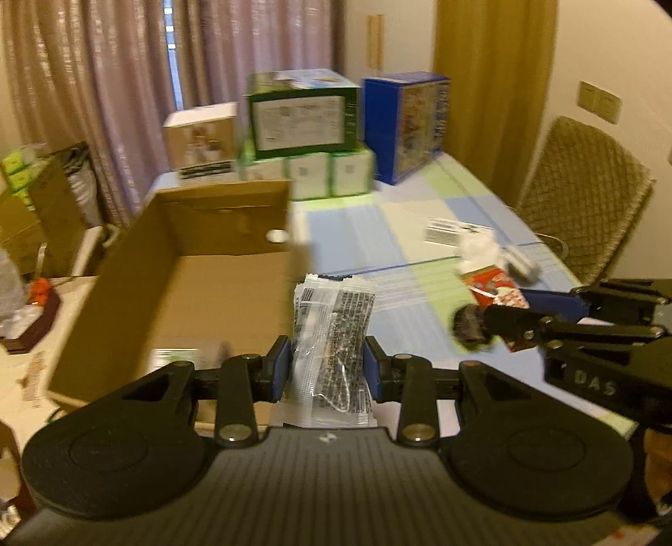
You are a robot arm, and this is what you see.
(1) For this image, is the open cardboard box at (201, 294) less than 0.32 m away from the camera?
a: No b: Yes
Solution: a: No
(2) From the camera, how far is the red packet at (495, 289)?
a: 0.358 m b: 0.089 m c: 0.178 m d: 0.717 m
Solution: c: 0.178 m
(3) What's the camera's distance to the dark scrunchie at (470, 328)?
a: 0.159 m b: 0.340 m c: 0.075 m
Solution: b: 0.340 m
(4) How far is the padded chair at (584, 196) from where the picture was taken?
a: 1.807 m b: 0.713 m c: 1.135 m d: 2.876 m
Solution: b: 0.713 m
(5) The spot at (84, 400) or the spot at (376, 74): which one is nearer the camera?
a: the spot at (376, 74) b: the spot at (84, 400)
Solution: b: the spot at (84, 400)
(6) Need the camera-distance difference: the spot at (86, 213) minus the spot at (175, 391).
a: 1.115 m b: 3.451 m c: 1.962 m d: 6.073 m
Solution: a: 1.115 m
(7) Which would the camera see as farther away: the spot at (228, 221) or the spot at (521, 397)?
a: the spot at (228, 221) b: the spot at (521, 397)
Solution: a: the spot at (228, 221)
